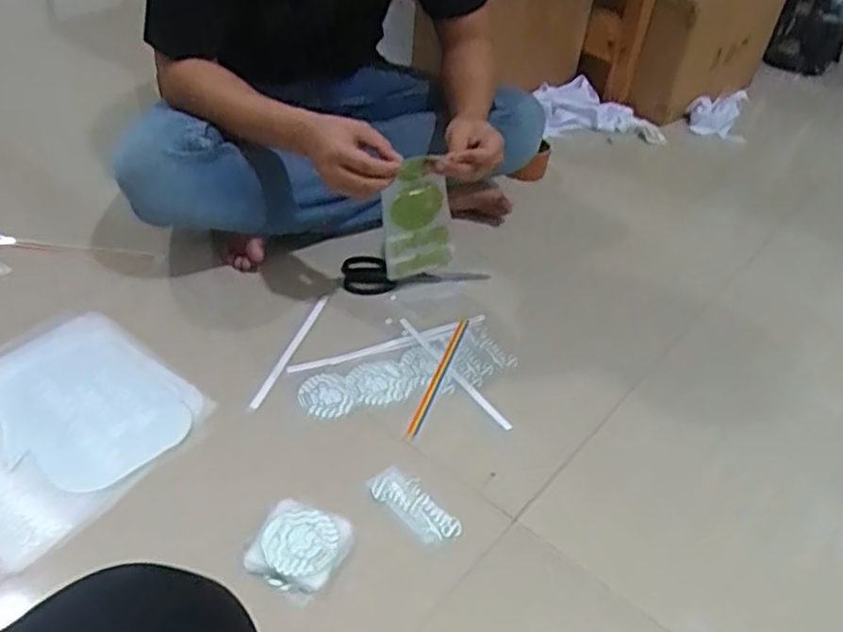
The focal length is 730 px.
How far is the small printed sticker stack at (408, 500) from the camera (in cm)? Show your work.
Endpoints: (379, 473), (453, 539)
True size ≈ 10.0 cm
Size in the image = √((453 - 379)² + (539 - 473)²) = 99 px
Distance = focal length × true size / size in the image = 730 × 10.0 / 99 = 73.7 cm
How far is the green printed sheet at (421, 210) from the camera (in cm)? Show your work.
Endpoints: (412, 157), (419, 274)
True size ≈ 15.0 cm
Size in the image = √((419 - 412)² + (274 - 157)²) = 117 px
Distance = focal length × true size / size in the image = 730 × 15.0 / 117 = 93.6 cm
